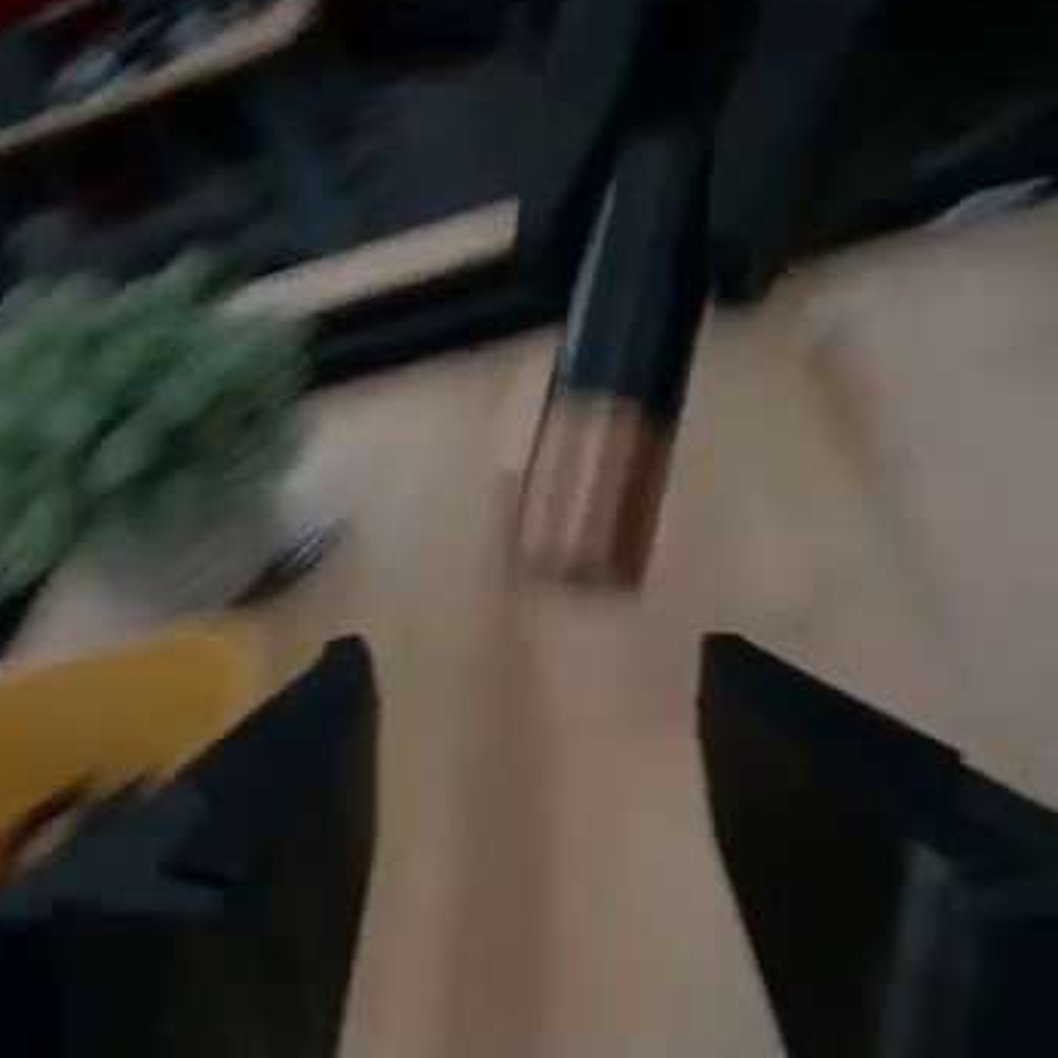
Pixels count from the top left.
<question>Width of the battery please.</question>
<answer>1.3 centimeters</answer>
<question>How far off is the battery from whoever took this picture?
Options: 2.2 centimeters | 10.0 centimeters | 1.0 centimeters | 4.7 centimeters</question>
<answer>10.0 centimeters</answer>
